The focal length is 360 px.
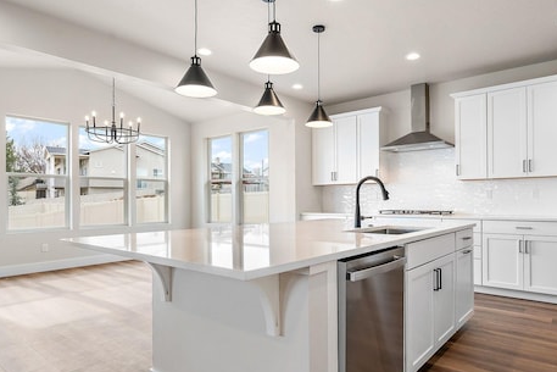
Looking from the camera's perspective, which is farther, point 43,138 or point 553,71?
point 43,138

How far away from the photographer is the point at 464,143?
4506 mm

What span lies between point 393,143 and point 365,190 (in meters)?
1.06

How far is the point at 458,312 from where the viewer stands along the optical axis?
8.92ft

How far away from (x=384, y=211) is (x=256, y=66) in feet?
12.1

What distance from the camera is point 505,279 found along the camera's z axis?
3.87 meters

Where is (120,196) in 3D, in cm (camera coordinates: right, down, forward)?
(-299, 22, 711)

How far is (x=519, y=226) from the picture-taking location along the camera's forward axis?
378 cm

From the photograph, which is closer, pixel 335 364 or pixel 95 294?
pixel 335 364

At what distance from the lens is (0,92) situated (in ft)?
18.6

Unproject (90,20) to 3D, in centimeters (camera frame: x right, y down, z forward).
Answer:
(-167, -148, 344)

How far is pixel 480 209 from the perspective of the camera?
4.63m

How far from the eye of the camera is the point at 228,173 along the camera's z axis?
24.5ft

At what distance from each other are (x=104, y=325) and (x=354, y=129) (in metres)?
4.09

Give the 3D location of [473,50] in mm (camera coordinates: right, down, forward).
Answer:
(2154, -1485, 3959)

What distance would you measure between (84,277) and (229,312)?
468cm

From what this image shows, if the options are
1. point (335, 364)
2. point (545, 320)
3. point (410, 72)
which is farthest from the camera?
point (410, 72)

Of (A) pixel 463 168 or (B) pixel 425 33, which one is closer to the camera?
(B) pixel 425 33

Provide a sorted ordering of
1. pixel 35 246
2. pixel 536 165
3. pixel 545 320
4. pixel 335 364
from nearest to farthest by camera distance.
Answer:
pixel 335 364, pixel 545 320, pixel 536 165, pixel 35 246

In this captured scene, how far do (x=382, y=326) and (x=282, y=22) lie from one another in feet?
9.18

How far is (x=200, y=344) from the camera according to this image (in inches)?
72.4

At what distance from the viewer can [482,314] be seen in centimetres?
336

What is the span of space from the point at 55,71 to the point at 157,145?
213cm
